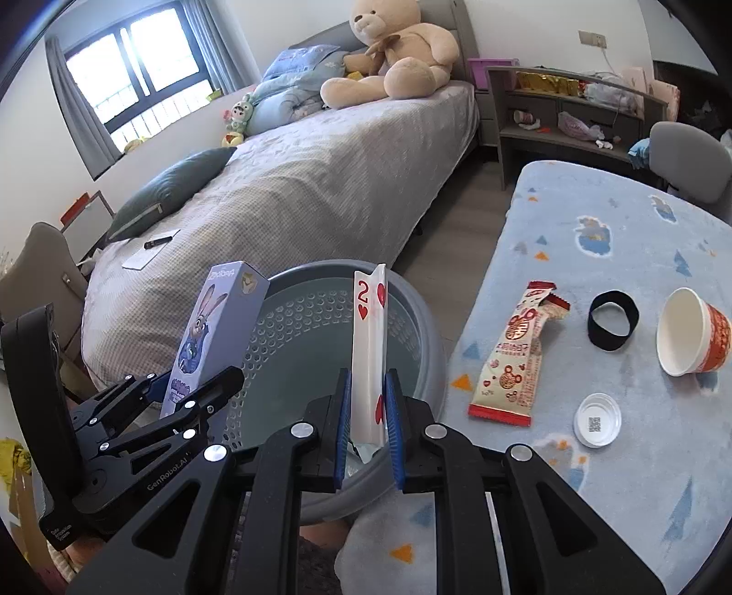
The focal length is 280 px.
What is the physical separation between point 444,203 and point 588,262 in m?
1.035

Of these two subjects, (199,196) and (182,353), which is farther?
(199,196)

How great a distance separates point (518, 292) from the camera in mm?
239

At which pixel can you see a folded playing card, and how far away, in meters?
(368, 348), 0.126 meters

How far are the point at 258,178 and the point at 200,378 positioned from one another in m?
0.486

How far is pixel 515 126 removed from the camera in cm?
97.4

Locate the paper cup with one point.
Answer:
(686, 333)

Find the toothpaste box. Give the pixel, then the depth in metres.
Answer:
[206,329], 0.165 metres

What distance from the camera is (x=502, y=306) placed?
23.5cm

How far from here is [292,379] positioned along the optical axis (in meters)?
0.387

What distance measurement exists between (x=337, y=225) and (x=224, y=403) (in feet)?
1.787

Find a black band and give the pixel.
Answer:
(613, 327)

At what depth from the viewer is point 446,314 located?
0.793m

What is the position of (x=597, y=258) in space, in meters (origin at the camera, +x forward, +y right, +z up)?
(0.232, 0.258, 0.054)

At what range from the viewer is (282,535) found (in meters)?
0.040

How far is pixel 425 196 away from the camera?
0.932 metres

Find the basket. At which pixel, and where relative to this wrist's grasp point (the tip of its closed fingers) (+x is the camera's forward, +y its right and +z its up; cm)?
[293,329], offset (23.2, -9.8, 0.7)

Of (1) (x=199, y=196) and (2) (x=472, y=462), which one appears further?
(1) (x=199, y=196)

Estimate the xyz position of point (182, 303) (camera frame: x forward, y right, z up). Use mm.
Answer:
(402, -311, 5)

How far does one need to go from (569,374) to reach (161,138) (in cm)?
214.6

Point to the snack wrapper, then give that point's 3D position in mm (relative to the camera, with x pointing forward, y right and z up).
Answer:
(517, 361), at (176, 107, -39)

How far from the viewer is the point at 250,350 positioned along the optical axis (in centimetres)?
33.4

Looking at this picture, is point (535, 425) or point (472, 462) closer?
point (472, 462)
